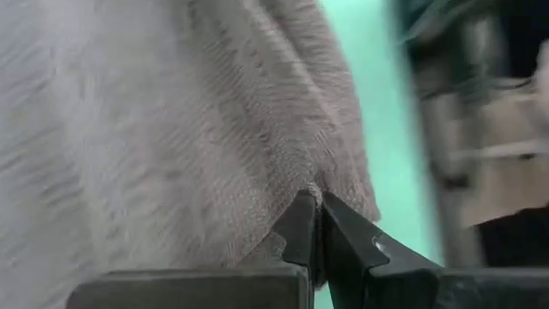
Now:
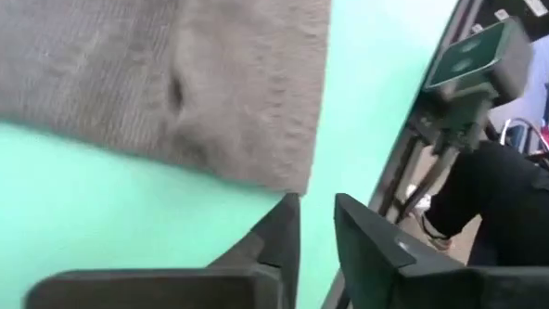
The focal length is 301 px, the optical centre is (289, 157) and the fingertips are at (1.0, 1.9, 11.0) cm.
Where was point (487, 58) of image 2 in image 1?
out of view
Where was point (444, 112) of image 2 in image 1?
[436, 50]
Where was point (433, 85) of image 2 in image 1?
[413, 34]
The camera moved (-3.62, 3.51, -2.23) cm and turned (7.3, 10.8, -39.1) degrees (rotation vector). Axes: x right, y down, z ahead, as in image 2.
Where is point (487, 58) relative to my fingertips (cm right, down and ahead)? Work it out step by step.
Match in image 1: out of view, so can't triangulate
Depth ≈ 15.9 cm
Right of the camera ≈ 10.6 cm
Down from the camera ≈ -5.3 cm
Offset = (right, down, depth) − fingertips = (10.6, -5.3, 15.9) − (1.0, 1.9, 11.0) = (9.6, -7.2, 4.9) cm
Is that point where the fingertips would close? no
